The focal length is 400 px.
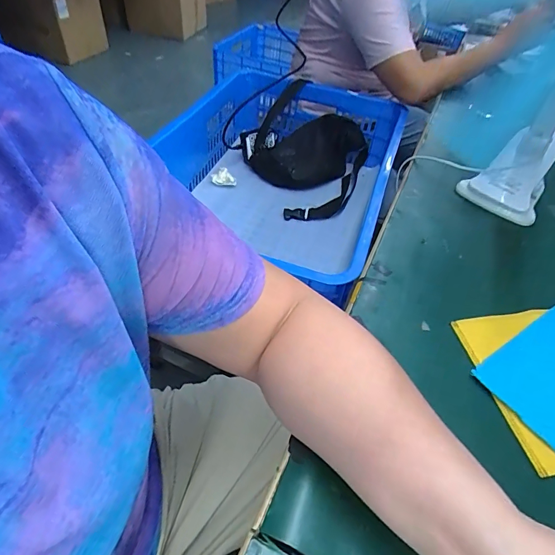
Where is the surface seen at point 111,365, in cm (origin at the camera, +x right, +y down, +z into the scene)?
(-9.8, 5.2, 23.4)

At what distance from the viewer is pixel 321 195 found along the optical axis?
0.890 m

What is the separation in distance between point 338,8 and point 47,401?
0.980 m

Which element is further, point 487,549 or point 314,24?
point 314,24

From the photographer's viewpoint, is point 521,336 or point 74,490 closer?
point 74,490

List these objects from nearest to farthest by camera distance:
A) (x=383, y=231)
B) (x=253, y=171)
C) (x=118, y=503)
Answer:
(x=118, y=503) < (x=383, y=231) < (x=253, y=171)

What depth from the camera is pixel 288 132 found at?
1.005 metres

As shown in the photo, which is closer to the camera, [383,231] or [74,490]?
[74,490]

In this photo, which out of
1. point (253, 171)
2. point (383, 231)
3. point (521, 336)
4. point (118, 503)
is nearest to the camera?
point (118, 503)

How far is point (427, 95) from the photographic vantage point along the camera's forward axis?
0.925m

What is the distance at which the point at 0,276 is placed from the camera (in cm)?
17.1

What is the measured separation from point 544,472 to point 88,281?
0.368 m

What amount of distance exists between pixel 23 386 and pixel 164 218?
0.113m

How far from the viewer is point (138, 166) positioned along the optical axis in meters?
0.214

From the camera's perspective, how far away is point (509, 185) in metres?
0.553

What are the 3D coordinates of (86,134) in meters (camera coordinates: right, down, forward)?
(-0.094, -0.071, 0.195)

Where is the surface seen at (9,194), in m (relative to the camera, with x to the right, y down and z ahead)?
(-0.117, -0.036, 0.172)

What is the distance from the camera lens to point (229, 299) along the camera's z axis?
0.277 m

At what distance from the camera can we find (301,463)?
0.303 meters

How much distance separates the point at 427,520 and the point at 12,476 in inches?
8.36

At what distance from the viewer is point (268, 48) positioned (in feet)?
5.402

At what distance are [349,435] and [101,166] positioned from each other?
8.74 inches

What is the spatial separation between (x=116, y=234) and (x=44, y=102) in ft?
0.223
